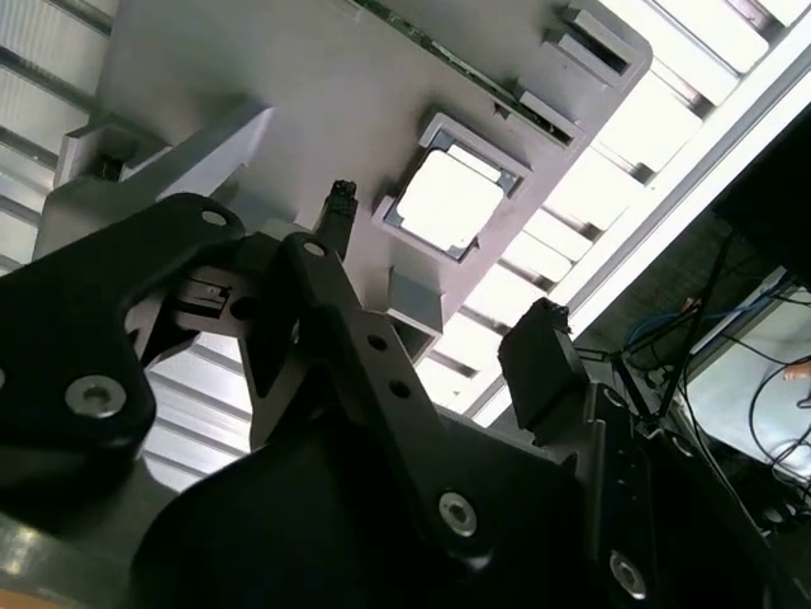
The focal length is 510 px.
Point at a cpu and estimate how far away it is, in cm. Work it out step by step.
Position in the image: (446, 203)
Edge pixels: (423, 240), (476, 157)
Size in the image = √((476 - 423)² + (240 - 157)²) = 98 px
Actual size ≈ 5.0 cm
Depth = focal length × actual size / size in the image = 510 × 5.0 / 98 = 26.0 cm
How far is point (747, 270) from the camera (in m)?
1.202
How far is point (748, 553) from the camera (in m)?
0.085
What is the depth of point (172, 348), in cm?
9.7
